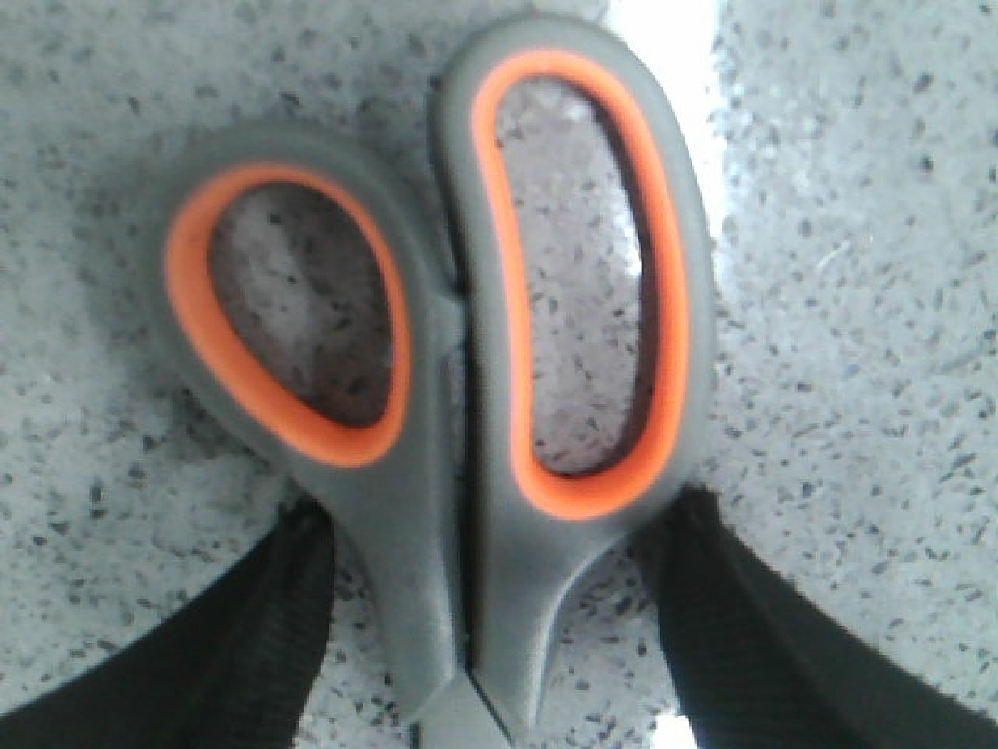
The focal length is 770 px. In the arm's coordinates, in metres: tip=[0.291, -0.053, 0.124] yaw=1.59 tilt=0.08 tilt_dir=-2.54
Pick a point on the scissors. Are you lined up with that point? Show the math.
Scissors: at (473, 570)
Where the gripper would land: (497, 562)
Offset right in the image ≈ -0.004 m
Offset up in the image ≈ -0.003 m
Image right, in the arm's axes = (cos(yaw), sin(yaw)) = (cos(1.59), sin(1.59)) = (-0.019, 1.000)
Image up, in the arm's axes = (-sin(yaw), cos(yaw)) = (-1.000, -0.019)
Move = offset right × image right + offset up × image up = -0.004 × (-0.019, 1.000) + (-0.003) × (-1.000, -0.019) = (0.003, -0.004) m
Goal = tip + move = (0.291, -0.053) + (0.003, -0.004) = (0.294, -0.057) m
Distance to move = √(0.003² + (-0.004)²) = 0.005 m
Lined up (within 0.02 m)? 0.005 < 0.02, so yes
